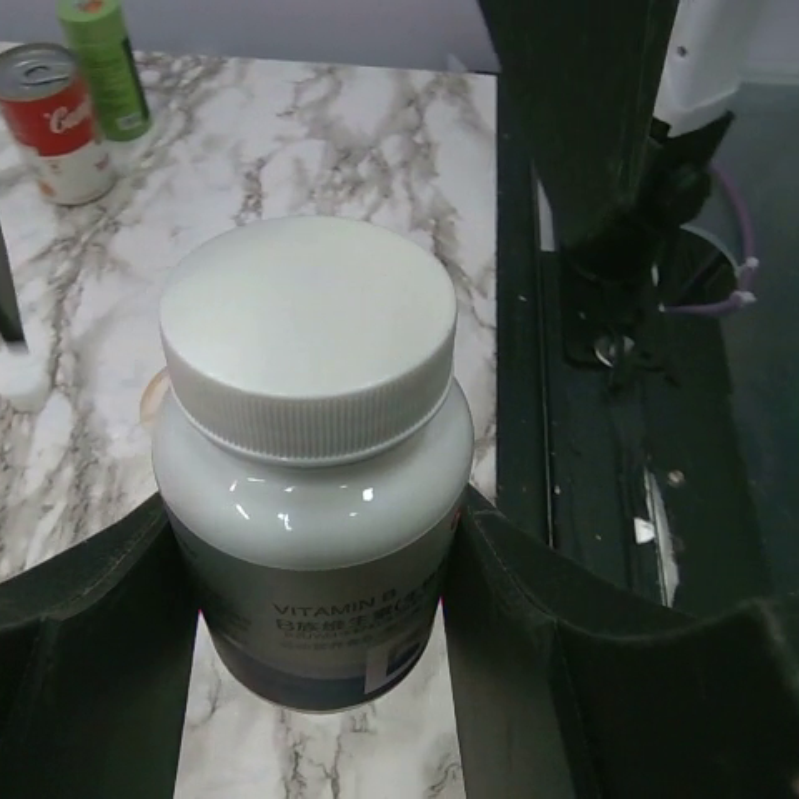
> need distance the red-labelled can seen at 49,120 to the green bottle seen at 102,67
8.4 centimetres
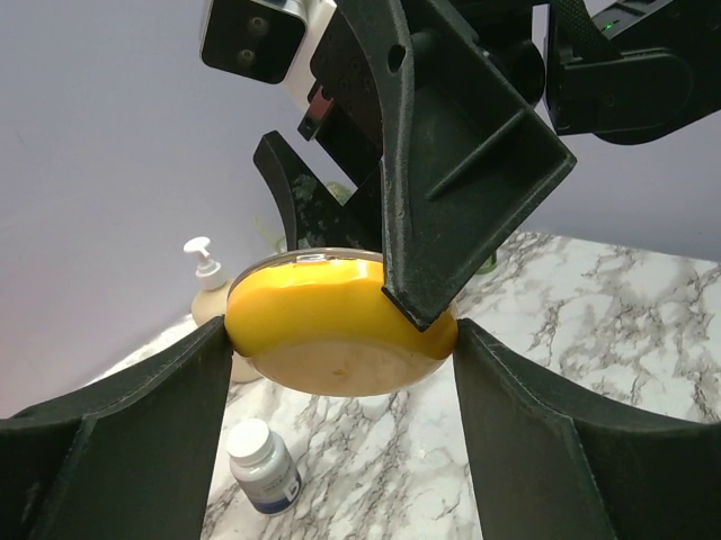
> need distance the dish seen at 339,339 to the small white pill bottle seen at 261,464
30.7 centimetres
